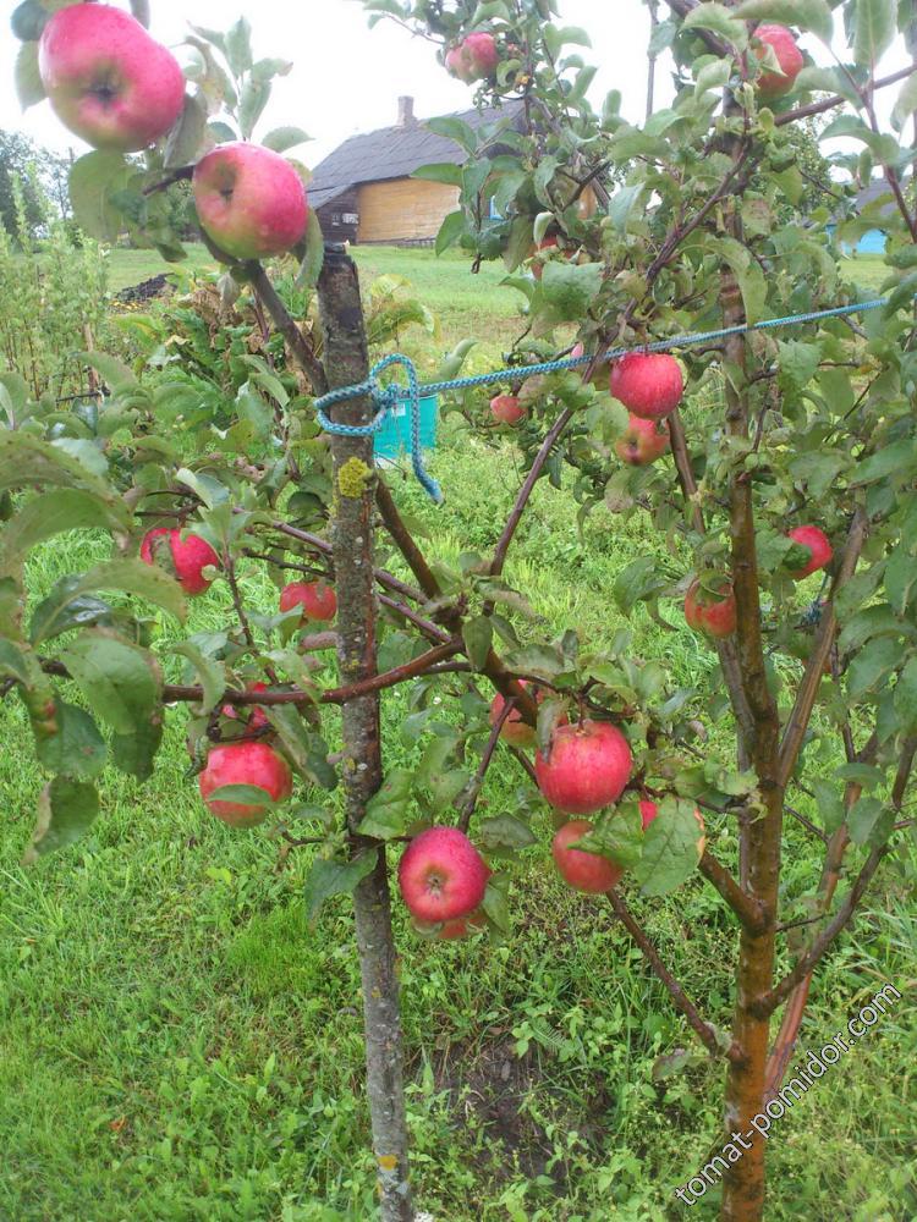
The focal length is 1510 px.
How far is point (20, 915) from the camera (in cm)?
192.7
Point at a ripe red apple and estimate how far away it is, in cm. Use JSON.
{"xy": [250, 201], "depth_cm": 94.0}
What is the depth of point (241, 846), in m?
2.02
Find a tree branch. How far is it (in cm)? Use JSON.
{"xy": [670, 980], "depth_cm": 145.1}
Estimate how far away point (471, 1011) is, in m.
1.75
